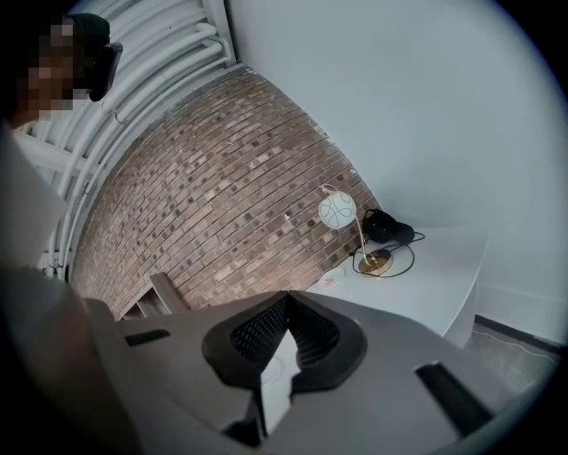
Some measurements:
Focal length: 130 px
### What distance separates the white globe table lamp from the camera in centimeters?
41.3

